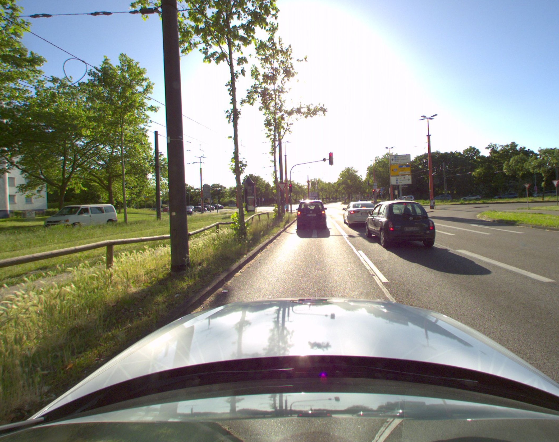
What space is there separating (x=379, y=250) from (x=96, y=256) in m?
8.32

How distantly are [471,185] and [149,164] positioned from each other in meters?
73.5

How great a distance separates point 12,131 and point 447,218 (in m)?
32.7

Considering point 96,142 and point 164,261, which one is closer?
point 164,261

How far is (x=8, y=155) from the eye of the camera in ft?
83.0

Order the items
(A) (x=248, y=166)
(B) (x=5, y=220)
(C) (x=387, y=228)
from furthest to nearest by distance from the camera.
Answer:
(B) (x=5, y=220), (A) (x=248, y=166), (C) (x=387, y=228)

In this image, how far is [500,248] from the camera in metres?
7.04

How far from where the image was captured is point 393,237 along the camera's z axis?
25.7ft

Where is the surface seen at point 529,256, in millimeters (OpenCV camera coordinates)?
(6383, 909, 5957)

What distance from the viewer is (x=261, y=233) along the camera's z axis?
10165mm

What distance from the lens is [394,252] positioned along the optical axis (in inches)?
287

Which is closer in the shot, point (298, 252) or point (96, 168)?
point (298, 252)

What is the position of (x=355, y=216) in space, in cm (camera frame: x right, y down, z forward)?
(428, -25, 1396)

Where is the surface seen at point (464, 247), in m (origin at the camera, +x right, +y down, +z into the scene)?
(5.75, 0.82, 7.44)

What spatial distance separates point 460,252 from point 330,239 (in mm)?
4586

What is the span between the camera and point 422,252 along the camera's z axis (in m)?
7.02

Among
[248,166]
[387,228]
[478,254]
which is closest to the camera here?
[478,254]

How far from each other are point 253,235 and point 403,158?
2275 cm

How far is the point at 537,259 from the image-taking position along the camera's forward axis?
5655 millimetres

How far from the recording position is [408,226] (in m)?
7.69

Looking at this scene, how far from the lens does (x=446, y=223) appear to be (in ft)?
46.1

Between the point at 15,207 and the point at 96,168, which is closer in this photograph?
the point at 96,168

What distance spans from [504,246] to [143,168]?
3359cm
